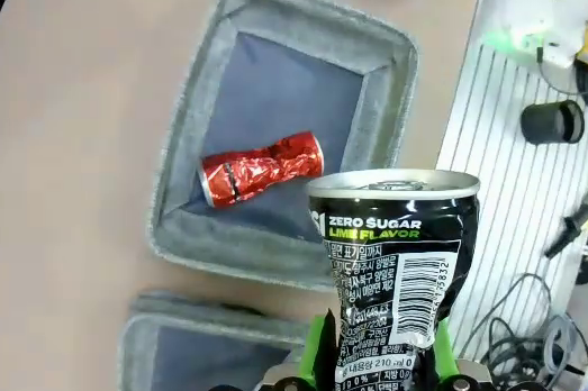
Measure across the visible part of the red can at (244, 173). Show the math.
Actual size ~ 12.4 cm
Endpoints: (201, 185), (322, 154)
Size in pixels = sqrt((322 - 201)**2 + (185 - 154)**2) = 125 px
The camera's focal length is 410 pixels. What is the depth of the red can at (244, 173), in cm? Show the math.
Distance from the camera = focal length * actual size / size in pixels = 410 * 12.4 / 125 = 40.7 cm
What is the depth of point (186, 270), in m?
0.424
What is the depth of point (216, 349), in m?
0.443
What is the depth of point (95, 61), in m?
0.357
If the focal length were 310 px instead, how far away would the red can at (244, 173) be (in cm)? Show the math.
Distance from the camera = focal length * actual size / size in pixels = 310 * 12.4 / 125 = 30.8 cm
